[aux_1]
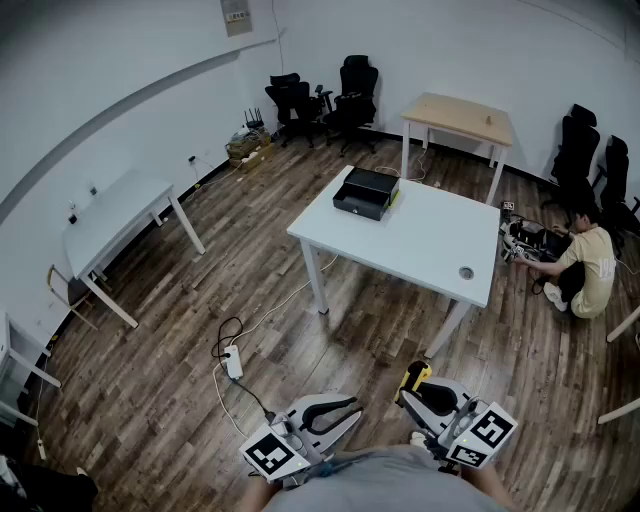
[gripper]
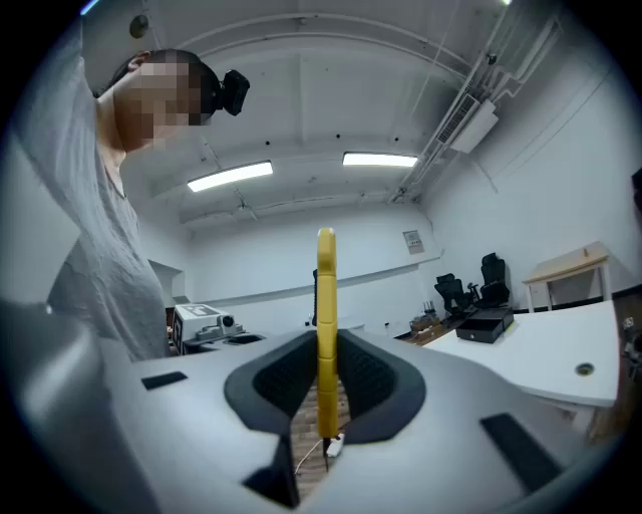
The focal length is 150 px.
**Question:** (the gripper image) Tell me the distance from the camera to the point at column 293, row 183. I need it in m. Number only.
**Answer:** 2.62

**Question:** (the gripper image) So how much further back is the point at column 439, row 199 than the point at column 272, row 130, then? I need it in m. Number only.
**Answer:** 1.10

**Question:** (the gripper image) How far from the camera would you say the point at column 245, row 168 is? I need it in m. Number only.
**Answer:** 1.61

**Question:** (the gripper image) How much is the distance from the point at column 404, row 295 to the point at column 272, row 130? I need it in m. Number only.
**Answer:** 3.72

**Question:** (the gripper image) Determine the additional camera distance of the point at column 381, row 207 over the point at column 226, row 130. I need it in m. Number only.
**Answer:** 1.88

